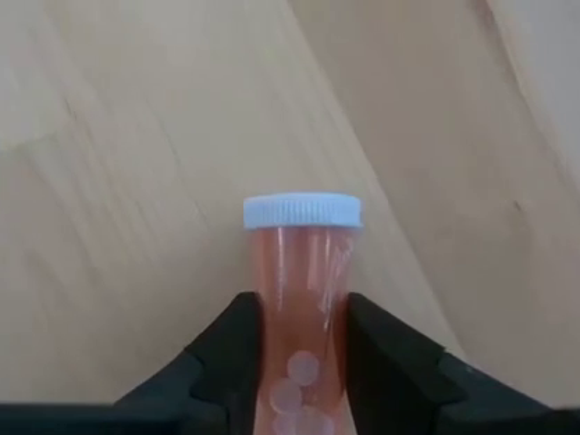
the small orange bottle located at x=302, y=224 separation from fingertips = 3.0 centimetres
